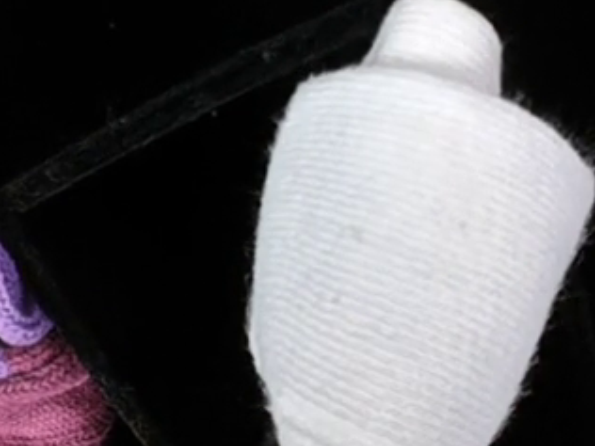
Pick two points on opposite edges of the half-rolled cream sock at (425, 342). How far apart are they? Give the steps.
Real size ≈ 3.1 cm
Edges: (255, 273), (520, 381)
Size in the image = √((520 - 255)² + (381 - 273)²) = 286 px
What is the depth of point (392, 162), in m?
0.064
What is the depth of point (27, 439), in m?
0.104
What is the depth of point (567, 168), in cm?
6.9
